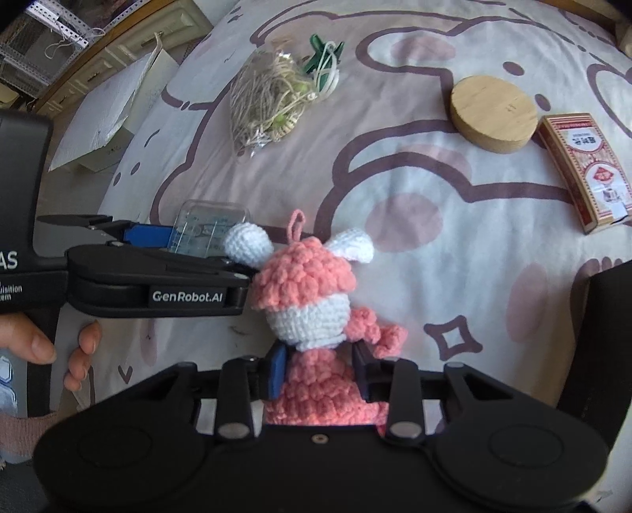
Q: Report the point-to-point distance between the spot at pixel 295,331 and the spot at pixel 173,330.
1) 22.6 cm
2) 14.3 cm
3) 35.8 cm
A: 2)
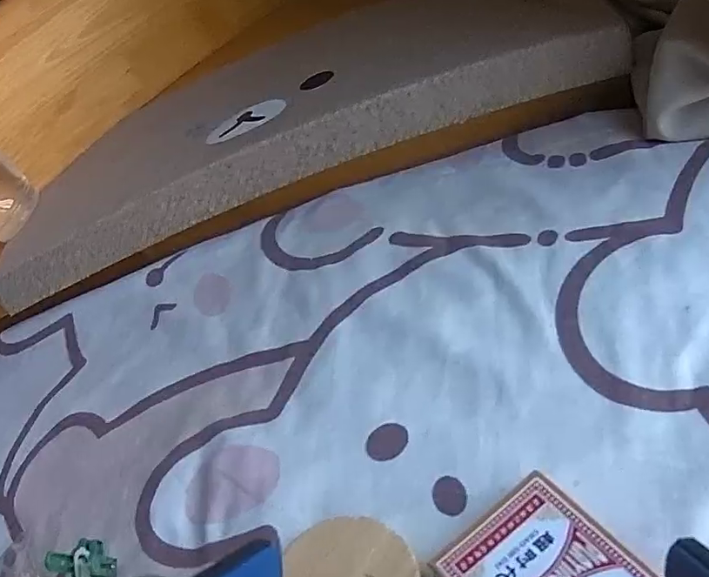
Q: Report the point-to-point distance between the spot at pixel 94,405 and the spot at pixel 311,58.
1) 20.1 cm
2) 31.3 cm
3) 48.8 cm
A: 2)
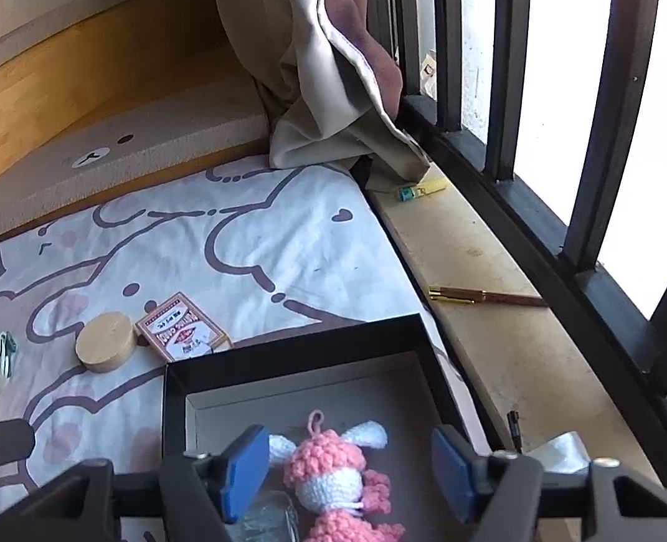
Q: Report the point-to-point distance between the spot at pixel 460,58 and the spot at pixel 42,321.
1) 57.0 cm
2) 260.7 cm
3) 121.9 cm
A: 1)
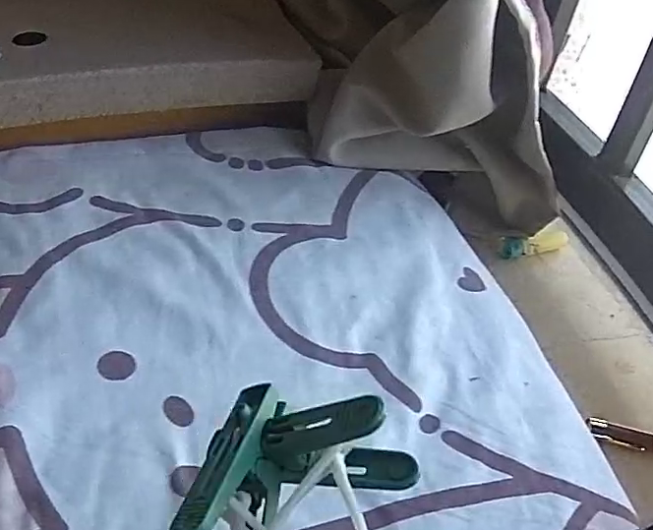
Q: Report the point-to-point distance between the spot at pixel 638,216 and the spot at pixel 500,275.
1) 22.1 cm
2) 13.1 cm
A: 2)
